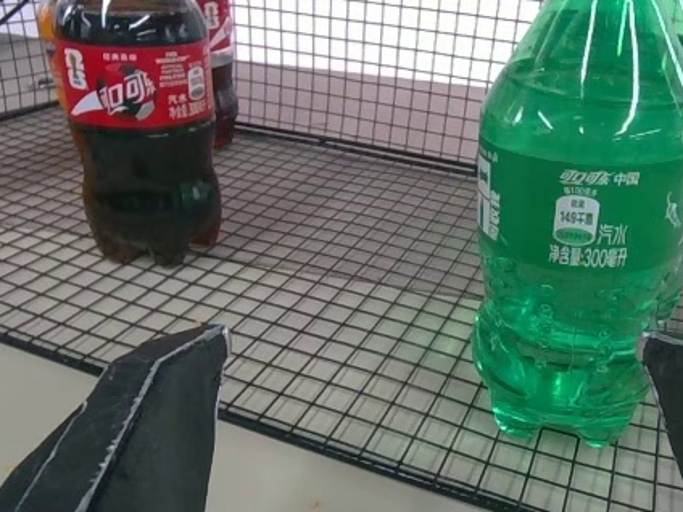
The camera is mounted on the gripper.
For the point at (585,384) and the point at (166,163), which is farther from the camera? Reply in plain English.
Seen from the camera, of the point at (585,384) and the point at (166,163) the further one is the point at (166,163).
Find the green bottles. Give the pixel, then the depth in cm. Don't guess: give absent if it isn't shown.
(588,197), 16.3 centimetres
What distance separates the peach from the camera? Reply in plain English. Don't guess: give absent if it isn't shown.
absent
